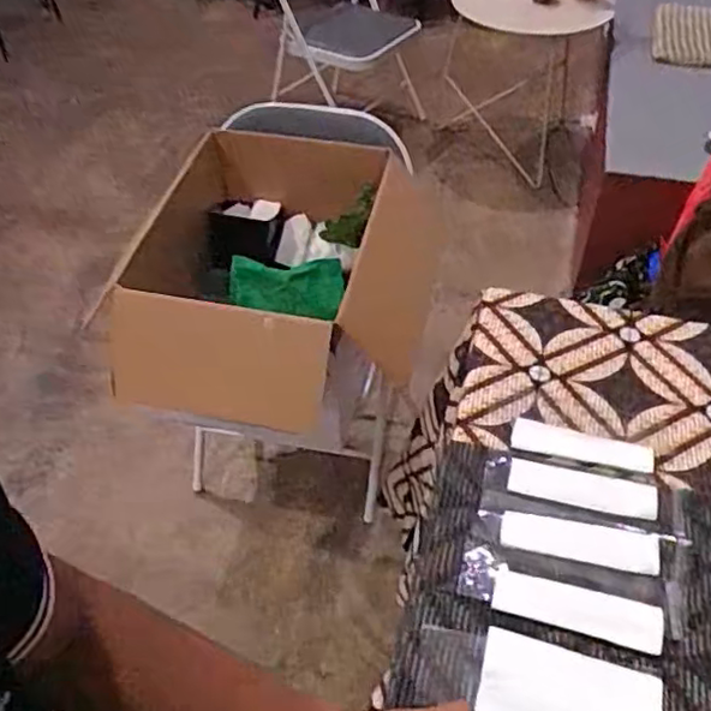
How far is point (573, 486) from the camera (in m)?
0.807
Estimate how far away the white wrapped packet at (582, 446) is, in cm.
85.1
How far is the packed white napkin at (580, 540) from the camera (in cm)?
76.4
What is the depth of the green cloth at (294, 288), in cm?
149.1
